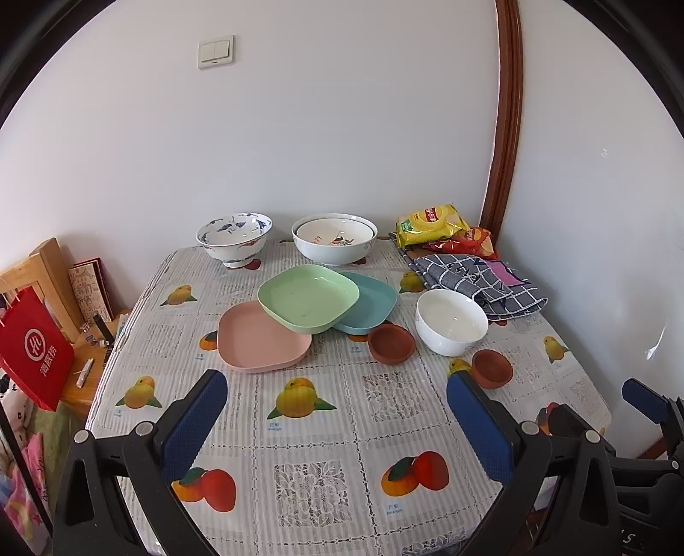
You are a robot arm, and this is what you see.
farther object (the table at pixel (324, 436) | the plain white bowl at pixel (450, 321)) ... the plain white bowl
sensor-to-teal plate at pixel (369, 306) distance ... 47.2 centimeters
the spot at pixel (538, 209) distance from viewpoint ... 55.4 centimeters
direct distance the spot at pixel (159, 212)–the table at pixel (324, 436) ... 69.1 centimeters
